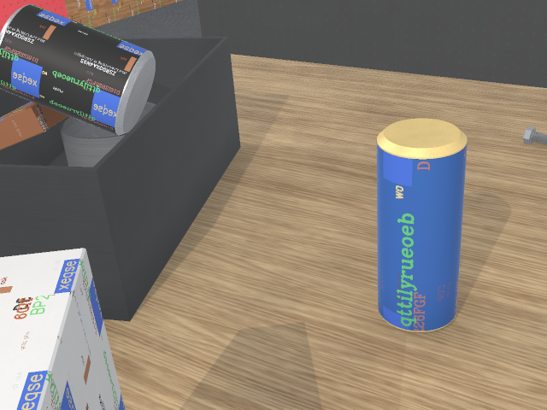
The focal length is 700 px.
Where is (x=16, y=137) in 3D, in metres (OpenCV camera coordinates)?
(-0.209, -0.055, 0.568)

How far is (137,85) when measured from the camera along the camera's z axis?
0.55 m

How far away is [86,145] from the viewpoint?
57.3 centimetres

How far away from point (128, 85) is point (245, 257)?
0.16 meters

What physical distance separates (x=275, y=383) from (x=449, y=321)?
0.12m

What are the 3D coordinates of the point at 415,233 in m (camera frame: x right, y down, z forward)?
(0.086, 0.017, 0.419)

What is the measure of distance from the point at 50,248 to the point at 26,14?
0.636 feet

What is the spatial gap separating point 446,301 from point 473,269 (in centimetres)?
8.1

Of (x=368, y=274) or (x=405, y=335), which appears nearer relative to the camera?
(x=405, y=335)

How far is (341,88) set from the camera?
886mm

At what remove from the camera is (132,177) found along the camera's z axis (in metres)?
0.49

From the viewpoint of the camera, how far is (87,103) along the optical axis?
21.34 inches

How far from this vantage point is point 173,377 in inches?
17.34

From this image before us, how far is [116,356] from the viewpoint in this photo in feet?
1.52

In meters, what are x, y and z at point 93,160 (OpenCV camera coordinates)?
(-0.149, -0.037, 0.578)

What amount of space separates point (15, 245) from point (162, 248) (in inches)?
4.43

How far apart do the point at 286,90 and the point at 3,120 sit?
41.5 cm

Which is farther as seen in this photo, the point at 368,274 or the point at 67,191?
the point at 368,274

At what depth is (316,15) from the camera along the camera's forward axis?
1.18 m

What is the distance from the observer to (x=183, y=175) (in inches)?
23.06
